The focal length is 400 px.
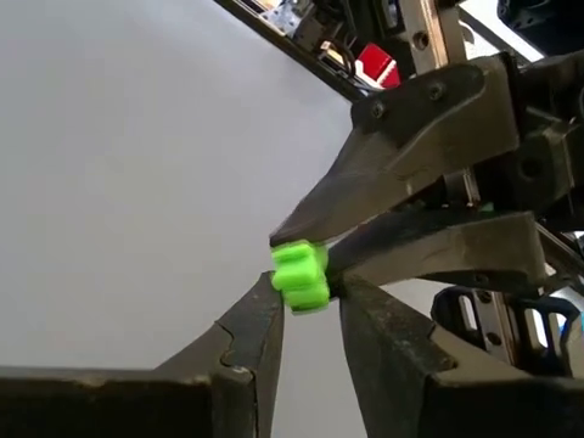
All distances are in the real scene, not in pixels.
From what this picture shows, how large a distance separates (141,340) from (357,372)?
0.17m

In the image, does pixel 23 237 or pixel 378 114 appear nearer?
pixel 378 114

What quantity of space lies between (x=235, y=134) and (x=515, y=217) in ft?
1.00

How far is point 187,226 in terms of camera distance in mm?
285

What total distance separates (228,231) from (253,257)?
2.8cm

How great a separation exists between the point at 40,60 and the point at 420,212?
0.33m

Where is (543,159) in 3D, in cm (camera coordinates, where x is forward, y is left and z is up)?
(13.3, -8.1, 1.9)

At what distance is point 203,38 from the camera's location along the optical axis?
0.49 meters

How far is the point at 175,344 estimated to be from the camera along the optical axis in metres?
0.22

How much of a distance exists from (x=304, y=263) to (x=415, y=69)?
10.2cm

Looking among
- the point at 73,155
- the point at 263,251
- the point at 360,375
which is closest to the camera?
the point at 360,375

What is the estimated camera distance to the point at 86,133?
0.942 feet

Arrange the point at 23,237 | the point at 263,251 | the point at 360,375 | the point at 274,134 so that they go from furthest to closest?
the point at 274,134 → the point at 263,251 → the point at 23,237 → the point at 360,375

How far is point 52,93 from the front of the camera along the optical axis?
0.962ft

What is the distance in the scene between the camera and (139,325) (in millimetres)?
219

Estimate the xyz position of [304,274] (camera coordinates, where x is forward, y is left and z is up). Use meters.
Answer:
(0.102, -0.003, -0.014)

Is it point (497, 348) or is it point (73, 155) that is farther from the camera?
point (73, 155)

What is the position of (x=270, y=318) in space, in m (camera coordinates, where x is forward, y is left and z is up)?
(0.075, 0.004, -0.019)

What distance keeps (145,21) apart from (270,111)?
17.5cm

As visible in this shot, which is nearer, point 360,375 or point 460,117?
point 360,375

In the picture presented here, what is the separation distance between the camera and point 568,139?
0.435ft

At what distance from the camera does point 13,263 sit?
0.20 m

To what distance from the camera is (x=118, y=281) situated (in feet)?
0.75
